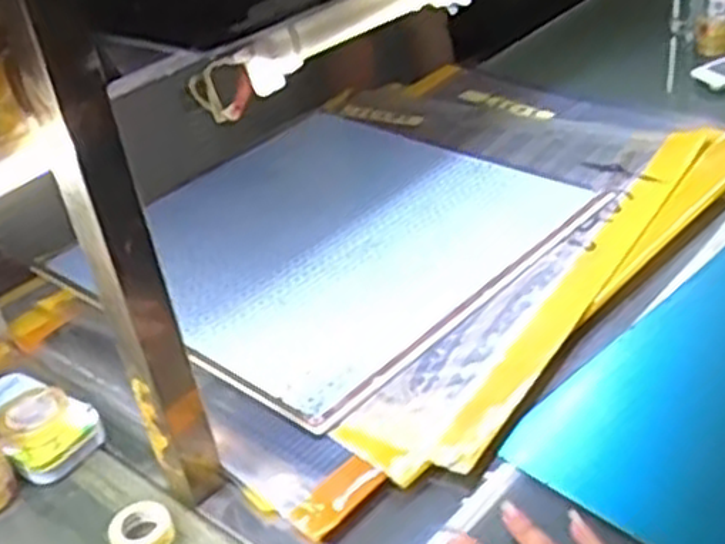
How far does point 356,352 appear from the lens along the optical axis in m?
0.710

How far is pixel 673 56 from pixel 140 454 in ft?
2.626

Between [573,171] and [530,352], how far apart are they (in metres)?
0.259

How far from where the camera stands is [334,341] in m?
0.727

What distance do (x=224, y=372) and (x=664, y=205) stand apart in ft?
1.284

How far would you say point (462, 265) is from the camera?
79.5 centimetres

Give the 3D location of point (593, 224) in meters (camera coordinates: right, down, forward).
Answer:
(0.200, -0.041, 0.814)

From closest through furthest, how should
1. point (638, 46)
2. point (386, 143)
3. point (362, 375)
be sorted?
point (362, 375), point (386, 143), point (638, 46)

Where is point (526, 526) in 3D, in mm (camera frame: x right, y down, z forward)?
(97, 151, 561)

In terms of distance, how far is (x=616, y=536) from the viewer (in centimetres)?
57.6

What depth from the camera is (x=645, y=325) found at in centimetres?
76.8

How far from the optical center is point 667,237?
0.781 metres

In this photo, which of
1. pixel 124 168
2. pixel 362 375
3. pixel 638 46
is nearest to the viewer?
pixel 124 168

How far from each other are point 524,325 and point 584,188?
19.7 cm

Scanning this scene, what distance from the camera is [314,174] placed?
0.971 m

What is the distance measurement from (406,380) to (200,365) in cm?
15.9

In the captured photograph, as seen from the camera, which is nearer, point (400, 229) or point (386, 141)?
point (400, 229)

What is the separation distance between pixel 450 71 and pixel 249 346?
1.564 feet

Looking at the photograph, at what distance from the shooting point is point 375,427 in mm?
650

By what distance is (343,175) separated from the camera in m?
0.962

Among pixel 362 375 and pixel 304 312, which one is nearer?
pixel 362 375

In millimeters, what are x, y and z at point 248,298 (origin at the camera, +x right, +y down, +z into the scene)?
(-95, 22, 795)
